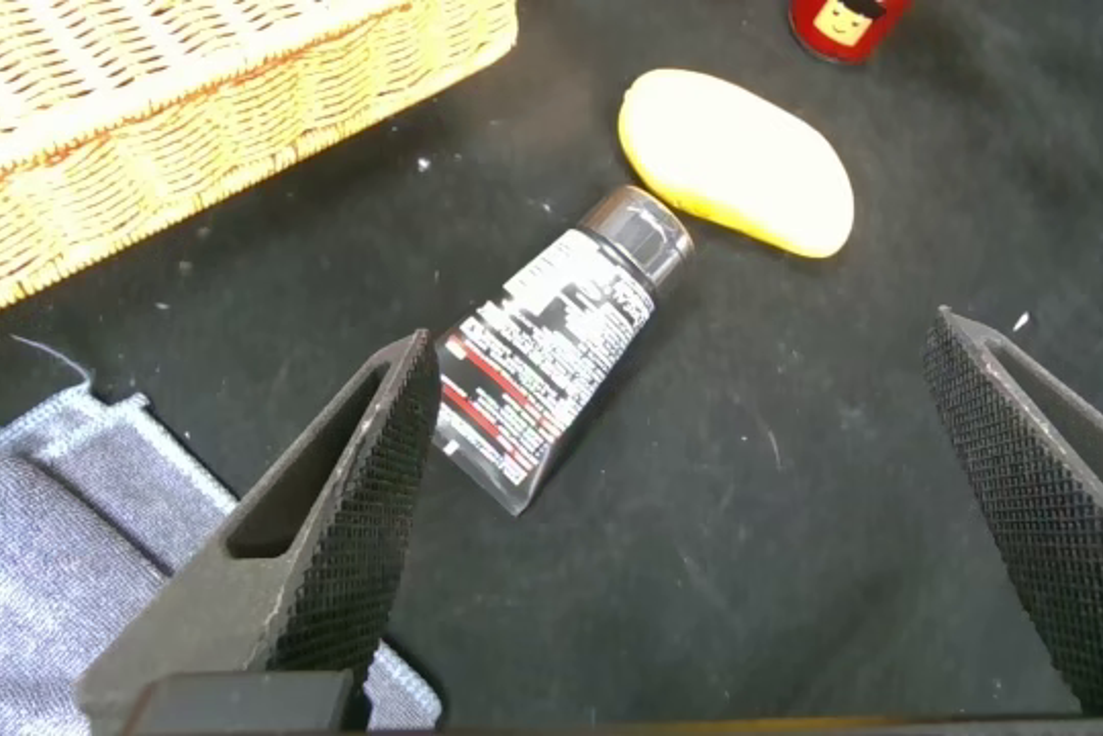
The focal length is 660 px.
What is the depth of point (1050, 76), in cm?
43.3
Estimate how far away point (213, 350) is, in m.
0.25
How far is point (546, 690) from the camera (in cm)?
24.0
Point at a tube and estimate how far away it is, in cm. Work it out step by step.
Position in the image: (530, 354)
Endpoints: (458, 464), (634, 189)
Size in pixels = √((634 - 458)² + (464 - 189)²) = 326 px
True size ≈ 13.0 cm
Depth = focal length · true size / size in pixels = 660 · 13.0 / 326 = 26.3 cm
